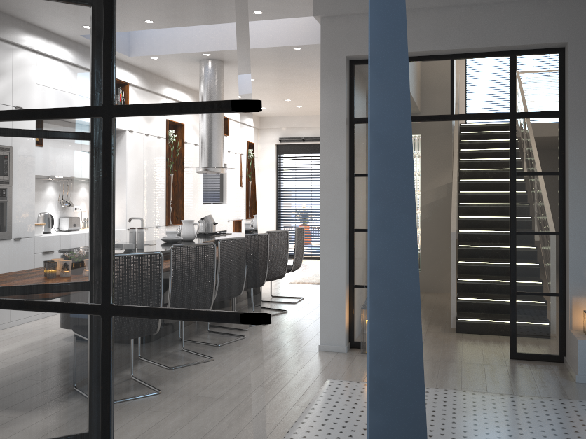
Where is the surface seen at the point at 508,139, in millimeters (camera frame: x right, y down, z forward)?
(3448, -1281, 9951)

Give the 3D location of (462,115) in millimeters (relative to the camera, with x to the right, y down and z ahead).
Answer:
(1518, -927, 5537)

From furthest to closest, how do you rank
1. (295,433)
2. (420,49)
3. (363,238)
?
1. (363,238)
2. (420,49)
3. (295,433)

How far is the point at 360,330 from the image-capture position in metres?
5.86

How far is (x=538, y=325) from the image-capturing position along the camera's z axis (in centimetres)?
544

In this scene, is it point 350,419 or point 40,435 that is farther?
point 350,419

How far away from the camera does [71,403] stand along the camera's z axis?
5.38ft

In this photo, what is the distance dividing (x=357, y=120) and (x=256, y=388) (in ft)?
14.9

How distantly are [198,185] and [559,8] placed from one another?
4.67 meters

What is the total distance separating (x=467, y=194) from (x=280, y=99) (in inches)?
182

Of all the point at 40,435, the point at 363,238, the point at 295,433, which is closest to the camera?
the point at 40,435

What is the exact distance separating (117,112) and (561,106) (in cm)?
470

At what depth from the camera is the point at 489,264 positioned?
729cm

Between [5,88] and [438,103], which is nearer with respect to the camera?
[5,88]

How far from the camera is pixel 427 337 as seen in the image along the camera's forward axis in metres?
6.34

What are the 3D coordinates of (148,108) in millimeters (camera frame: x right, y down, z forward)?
(-363, -279, 1552)

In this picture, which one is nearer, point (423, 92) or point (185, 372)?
point (185, 372)

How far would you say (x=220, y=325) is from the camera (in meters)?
1.52

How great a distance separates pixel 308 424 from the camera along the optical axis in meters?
3.83

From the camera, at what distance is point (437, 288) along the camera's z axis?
9416 millimetres

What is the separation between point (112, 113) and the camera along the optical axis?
5.18ft

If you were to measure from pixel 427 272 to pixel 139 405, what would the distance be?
27.0 feet

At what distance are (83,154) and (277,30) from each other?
6634 mm
